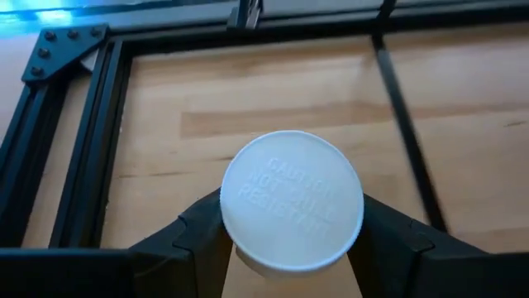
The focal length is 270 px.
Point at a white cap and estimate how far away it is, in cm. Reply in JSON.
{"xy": [293, 194], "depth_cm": 8.4}
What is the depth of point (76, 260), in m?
0.034
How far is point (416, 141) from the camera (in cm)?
20.6
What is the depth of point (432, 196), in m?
0.186
